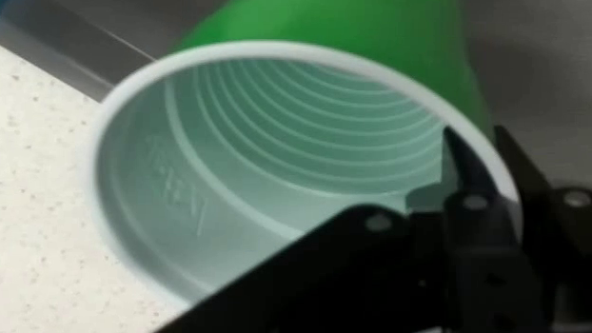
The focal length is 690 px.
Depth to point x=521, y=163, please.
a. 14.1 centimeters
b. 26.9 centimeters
a.
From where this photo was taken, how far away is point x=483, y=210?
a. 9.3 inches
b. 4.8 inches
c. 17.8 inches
b.
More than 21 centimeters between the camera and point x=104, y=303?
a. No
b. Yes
b.
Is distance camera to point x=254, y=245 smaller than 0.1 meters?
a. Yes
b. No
b.
